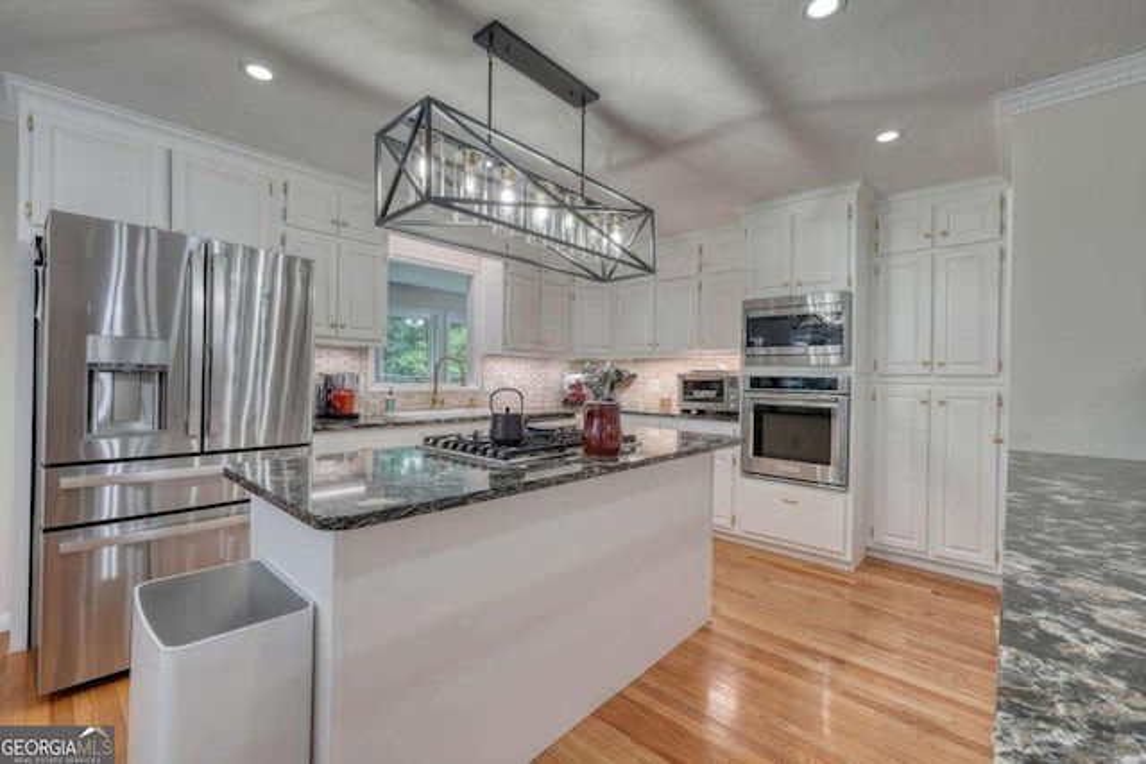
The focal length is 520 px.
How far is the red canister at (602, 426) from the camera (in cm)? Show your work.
Edge pixels: (602, 401), (602, 458)
Actual size ≈ 21.2 cm
Size in the image = 458 − 401 = 57 px
Distance = focal length × actual size ÷ size in the image = 520 × 21.2 ÷ 57 = 193.4 cm
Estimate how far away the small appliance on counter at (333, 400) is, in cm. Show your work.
Edge pixels: (337, 372), (337, 420)
Actual size ≈ 31.8 cm
Size in the image = 420 − 372 = 48 px
Distance = focal length × actual size ÷ size in the image = 520 × 31.8 ÷ 48 = 344.5 cm
